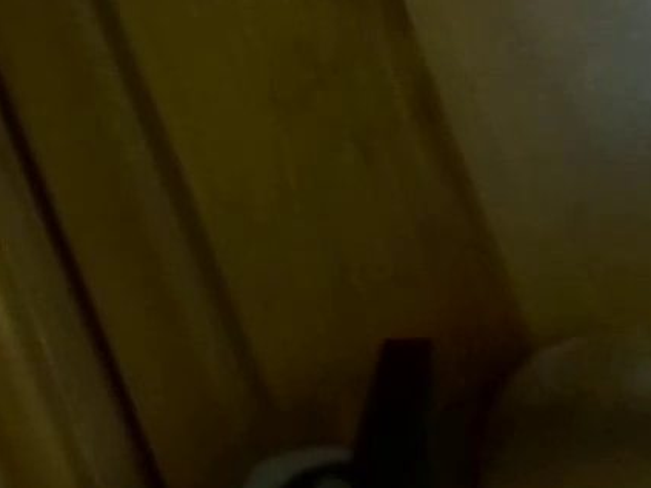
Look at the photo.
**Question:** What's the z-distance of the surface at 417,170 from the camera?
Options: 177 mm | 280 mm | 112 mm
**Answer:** 177 mm

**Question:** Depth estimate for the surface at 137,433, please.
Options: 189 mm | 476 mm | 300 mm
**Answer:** 189 mm

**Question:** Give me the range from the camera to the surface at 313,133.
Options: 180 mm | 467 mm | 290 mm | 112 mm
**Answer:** 180 mm

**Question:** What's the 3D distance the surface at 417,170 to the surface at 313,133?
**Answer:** 17 mm

